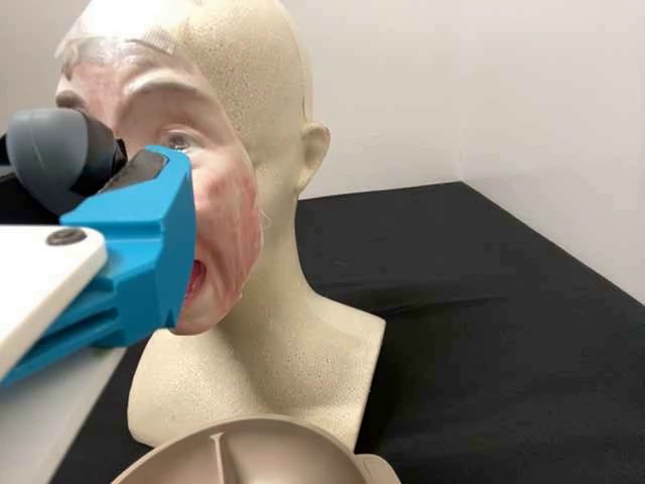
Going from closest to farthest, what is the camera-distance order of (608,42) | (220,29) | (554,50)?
1. (220,29)
2. (608,42)
3. (554,50)

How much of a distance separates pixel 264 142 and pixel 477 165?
0.703 m

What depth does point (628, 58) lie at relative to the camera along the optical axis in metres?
0.473

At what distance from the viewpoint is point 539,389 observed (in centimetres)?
37.5

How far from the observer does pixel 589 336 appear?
433mm

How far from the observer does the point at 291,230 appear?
1.073 ft

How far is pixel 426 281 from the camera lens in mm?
565

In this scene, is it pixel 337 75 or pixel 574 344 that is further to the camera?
pixel 337 75

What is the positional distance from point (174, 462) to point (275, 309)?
0.399 ft

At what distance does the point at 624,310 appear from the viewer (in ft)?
1.524

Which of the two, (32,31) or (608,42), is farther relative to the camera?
(32,31)

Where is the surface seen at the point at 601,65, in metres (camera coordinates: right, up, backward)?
(0.318, 0.201, -0.515)

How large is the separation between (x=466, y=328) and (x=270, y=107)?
322 millimetres

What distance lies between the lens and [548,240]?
2.101 feet

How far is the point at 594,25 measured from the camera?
1.708ft

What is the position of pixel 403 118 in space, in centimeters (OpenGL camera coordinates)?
(15.9, 25.2, -92.6)

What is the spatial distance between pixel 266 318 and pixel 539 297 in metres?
0.336
